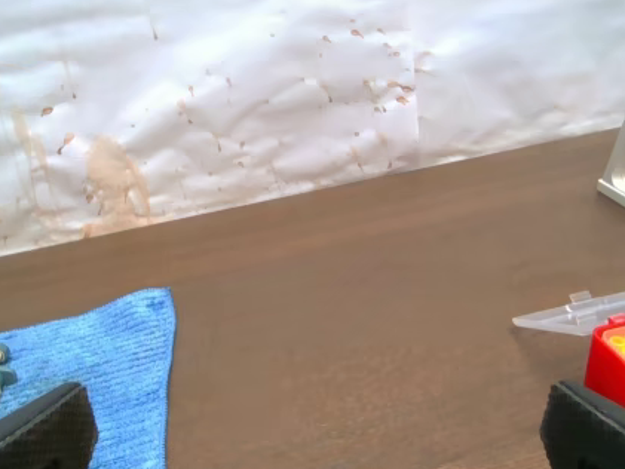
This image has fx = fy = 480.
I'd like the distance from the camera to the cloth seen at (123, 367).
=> Looks like 37.1cm.
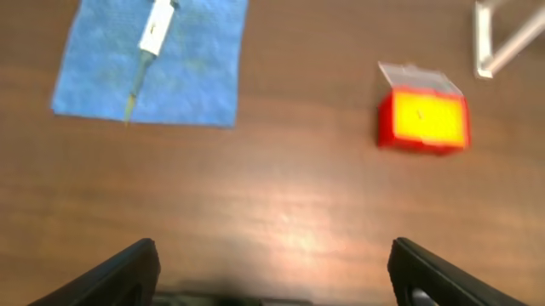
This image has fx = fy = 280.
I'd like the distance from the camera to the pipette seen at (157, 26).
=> Looks like 46.3cm.
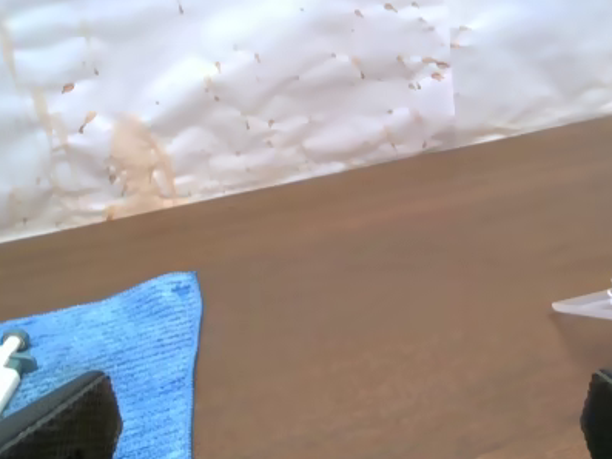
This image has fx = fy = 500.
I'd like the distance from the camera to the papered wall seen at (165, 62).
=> Looks like 55.4cm.
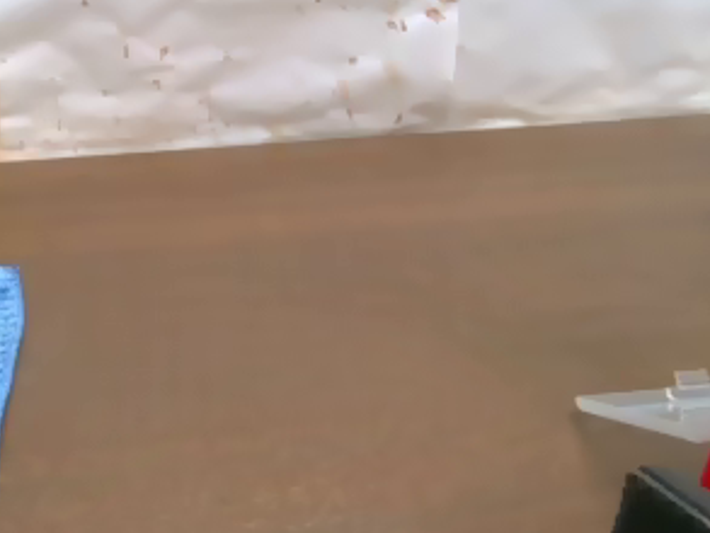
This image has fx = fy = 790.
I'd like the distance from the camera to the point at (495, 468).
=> Looks like 34.6cm.
